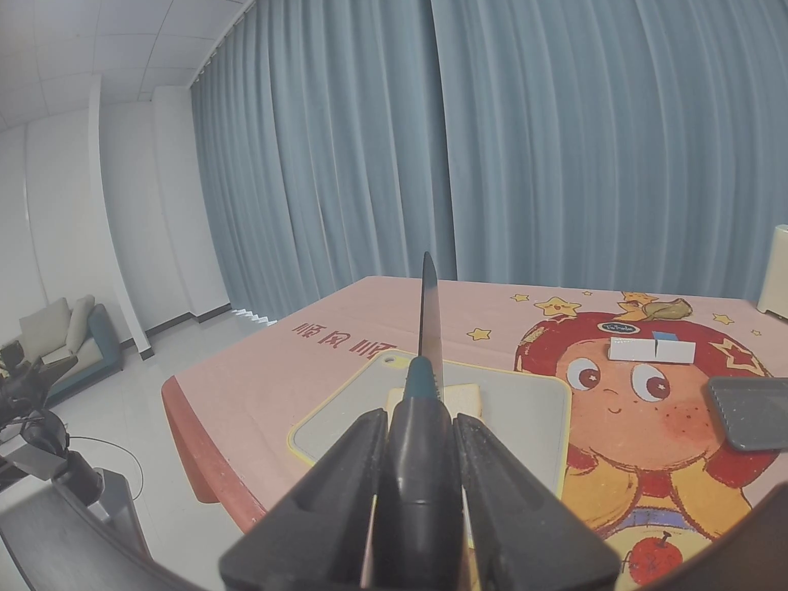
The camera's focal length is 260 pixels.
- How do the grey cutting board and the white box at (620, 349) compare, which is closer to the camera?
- the grey cutting board
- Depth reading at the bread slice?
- 25.6 centimeters
